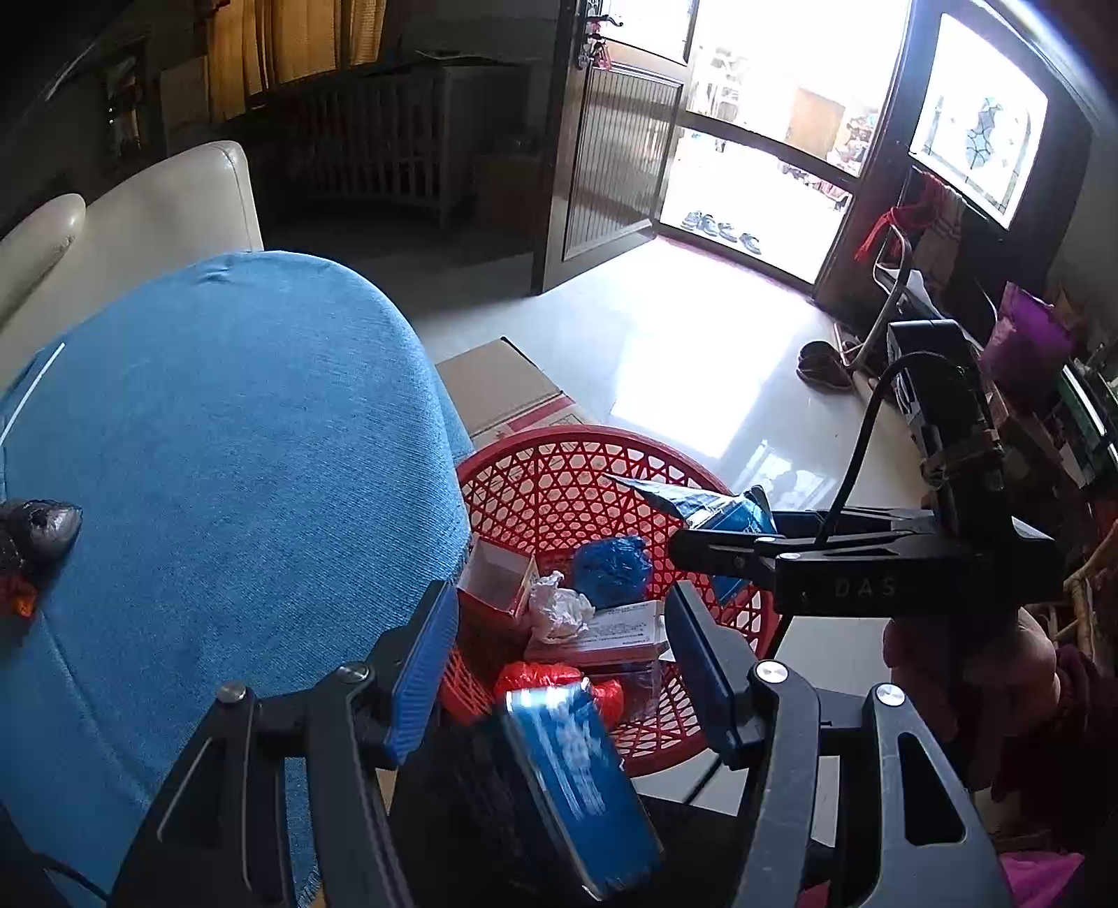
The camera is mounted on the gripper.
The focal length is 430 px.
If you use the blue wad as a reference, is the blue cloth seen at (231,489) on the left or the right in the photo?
Left
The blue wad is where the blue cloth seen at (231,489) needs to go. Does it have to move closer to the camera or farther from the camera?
Farther
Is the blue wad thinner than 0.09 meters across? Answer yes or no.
Yes
